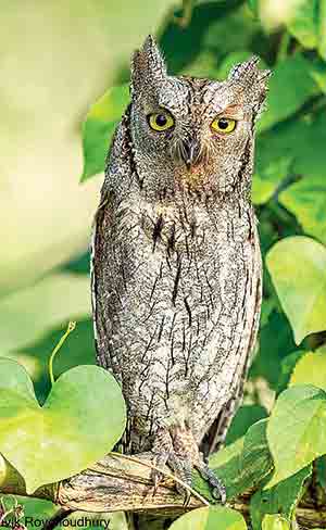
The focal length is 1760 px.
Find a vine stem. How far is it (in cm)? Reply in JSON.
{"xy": [58, 348], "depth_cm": 64.4}
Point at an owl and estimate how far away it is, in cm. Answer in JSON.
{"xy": [180, 257], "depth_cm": 78.8}
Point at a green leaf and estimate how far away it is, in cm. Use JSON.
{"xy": [102, 128], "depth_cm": 83.2}
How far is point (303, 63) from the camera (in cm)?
86.1
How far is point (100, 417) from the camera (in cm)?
62.9
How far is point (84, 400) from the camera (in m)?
0.63
